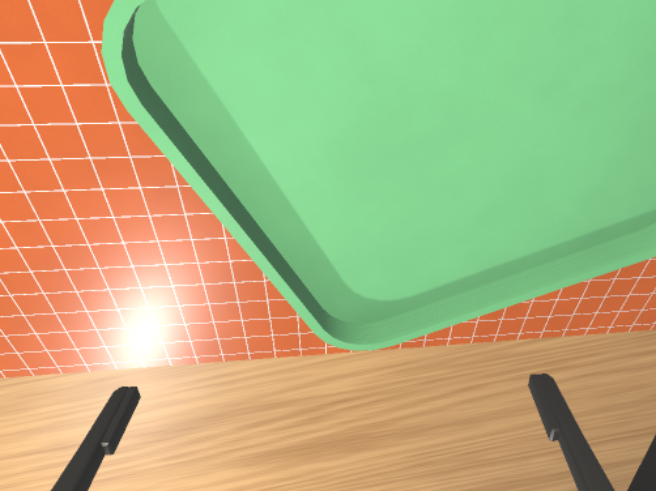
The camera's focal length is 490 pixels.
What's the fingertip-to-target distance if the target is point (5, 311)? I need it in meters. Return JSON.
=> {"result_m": 0.257}
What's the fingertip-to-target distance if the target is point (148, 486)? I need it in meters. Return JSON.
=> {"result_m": 0.430}
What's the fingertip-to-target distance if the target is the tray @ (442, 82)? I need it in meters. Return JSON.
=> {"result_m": 0.148}
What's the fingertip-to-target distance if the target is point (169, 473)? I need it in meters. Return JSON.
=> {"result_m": 0.401}
